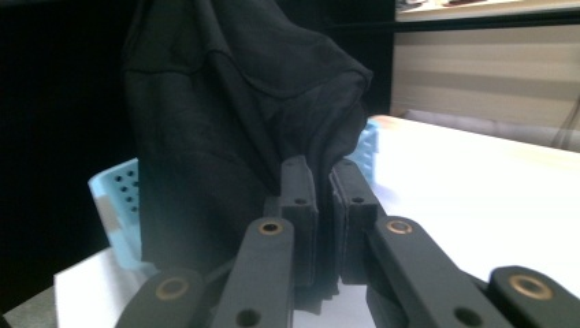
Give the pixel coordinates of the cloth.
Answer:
[233, 116]

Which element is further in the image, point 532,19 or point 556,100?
point 556,100

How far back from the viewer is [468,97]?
1348 mm

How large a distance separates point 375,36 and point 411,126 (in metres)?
0.777

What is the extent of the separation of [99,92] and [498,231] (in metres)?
0.853

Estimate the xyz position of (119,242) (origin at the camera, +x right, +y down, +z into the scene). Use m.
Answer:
(-0.135, 0.063, 0.235)

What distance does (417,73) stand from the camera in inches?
57.70

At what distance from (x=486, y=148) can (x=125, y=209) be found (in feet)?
1.686

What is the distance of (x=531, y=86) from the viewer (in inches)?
45.81

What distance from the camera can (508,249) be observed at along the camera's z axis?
10.56 inches

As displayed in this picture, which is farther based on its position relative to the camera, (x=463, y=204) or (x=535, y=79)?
(x=535, y=79)

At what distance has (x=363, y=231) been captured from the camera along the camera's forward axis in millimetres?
78

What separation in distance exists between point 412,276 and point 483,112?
1556 millimetres

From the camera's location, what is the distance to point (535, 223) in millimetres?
288

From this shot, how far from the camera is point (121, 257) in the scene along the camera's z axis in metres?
0.220

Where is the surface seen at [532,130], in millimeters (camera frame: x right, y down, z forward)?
(989, -135, 1199)

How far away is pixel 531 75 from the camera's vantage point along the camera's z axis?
1148 mm

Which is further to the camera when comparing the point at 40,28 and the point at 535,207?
the point at 40,28
